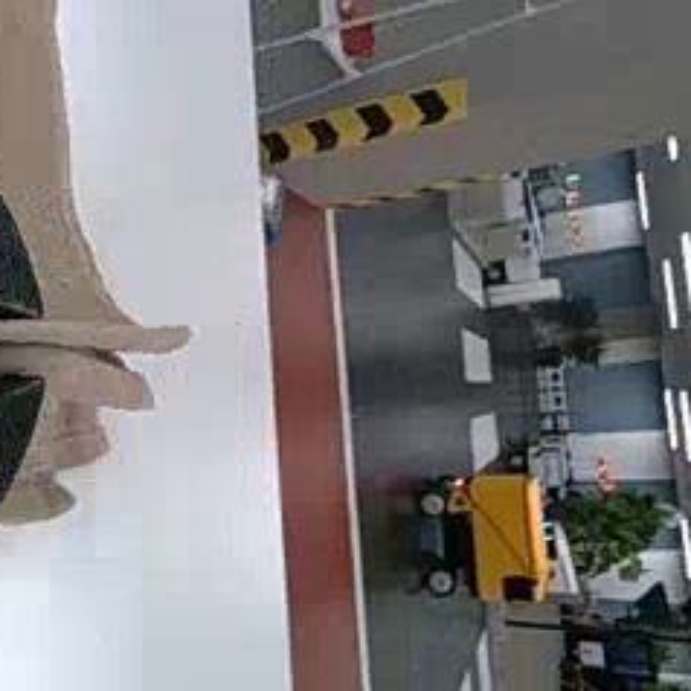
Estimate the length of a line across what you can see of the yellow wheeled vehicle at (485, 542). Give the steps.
Actual size ≈ 71.3 cm
Edge pixels: (481, 477), (490, 596)
Apparent size = √((490 − 481)² + (596 − 477)²) = 119 px
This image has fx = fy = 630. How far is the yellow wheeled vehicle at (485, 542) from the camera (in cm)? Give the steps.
Distance = focal length × actual size / apparent size = 630 × 71.3 / 119 = 377.5 cm
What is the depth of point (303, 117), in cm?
222.6
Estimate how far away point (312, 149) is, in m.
2.272
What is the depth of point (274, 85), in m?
2.244
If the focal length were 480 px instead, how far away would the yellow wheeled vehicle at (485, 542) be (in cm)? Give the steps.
Distance = focal length × actual size / apparent size = 480 × 71.3 / 119 = 287.6 cm
